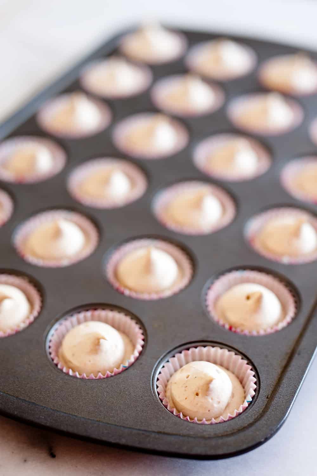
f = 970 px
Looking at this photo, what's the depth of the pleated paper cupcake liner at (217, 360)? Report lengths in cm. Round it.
45
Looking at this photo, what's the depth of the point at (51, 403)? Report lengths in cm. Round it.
42
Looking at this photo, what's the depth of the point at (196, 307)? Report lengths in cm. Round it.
47
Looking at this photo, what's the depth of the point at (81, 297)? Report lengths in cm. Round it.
48
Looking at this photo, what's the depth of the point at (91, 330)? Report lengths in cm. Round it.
46
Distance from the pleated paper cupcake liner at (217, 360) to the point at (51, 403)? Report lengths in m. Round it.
0.08
